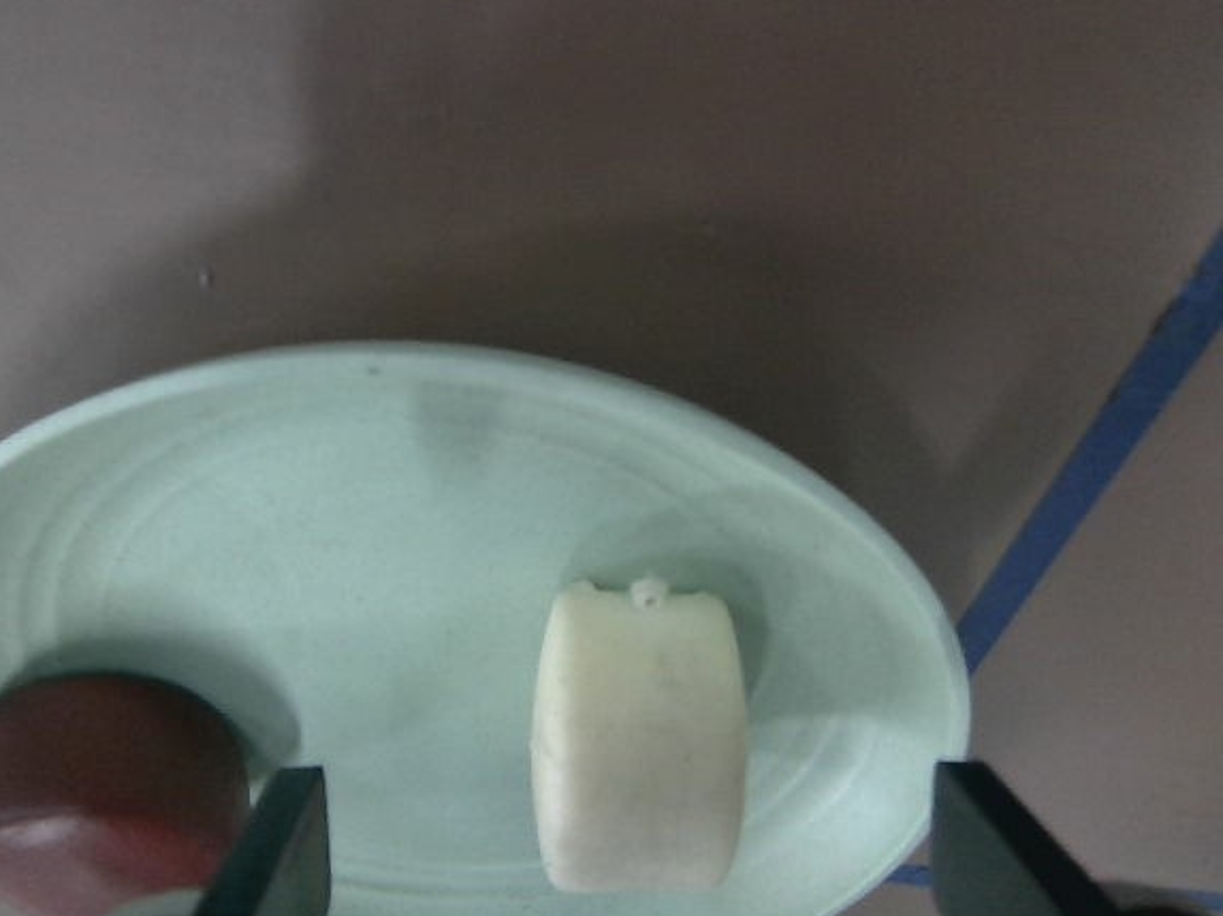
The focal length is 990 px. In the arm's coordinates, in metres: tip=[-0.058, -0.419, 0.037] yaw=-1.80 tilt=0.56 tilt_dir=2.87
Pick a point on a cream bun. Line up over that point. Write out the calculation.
Cream bun: pixel (641, 733)
Going straight down, the gripper lands at: (621, 766)
Offset right in the image ≈ 0.003 m
Offset up in the image ≈ 0.004 m
Image right, in the arm's axes = (cos(yaw), sin(yaw)) = (cos(-1.80), sin(-1.80)) = (-0.227, -0.974)
Image up, in the arm's axes = (-sin(yaw), cos(yaw)) = (0.974, -0.227)
Move = offset right · image right + offset up · image up = 0.003 · (-0.227, -0.974) + 0.004 · (0.974, -0.227) = (0.003, -0.004) m
Goal = tip + move = (-0.058, -0.419) + (0.003, -0.004) = (-0.055, -0.423) m
Distance to move = √(0.003² + (-0.004)²) = 0.005 m
Lined up to begin with (within 0.02 m)? 0.005 < 0.02, so yes
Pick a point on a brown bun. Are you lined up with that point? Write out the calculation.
Brown bun: pixel (99, 793)
Going straight down, the gripper lands at: (621, 766)
Offset right in the image ≈ -0.092 m
Offset up in the image ≈ -0.014 m
Image right, in the arm's axes = (cos(yaw), sin(yaw)) = (cos(-1.80), sin(-1.80)) = (-0.227, -0.974)
Image up, in the arm's axes = (-sin(yaw), cos(yaw)) = (0.974, -0.227)
Move = offset right · image right + offset up · image up = -0.092 · (-0.227, -0.974) + (-0.014) · (0.974, -0.227) = (0.007, 0.093) m
Goal = tip + move = (-0.058, -0.419) + (0.007, 0.093) = (-0.051, -0.326) m
Distance to move = √(0.007² + 0.093²) = 0.093 m
Lined up (within 0.02 m)? 0.093 ≥ 0.02, so no
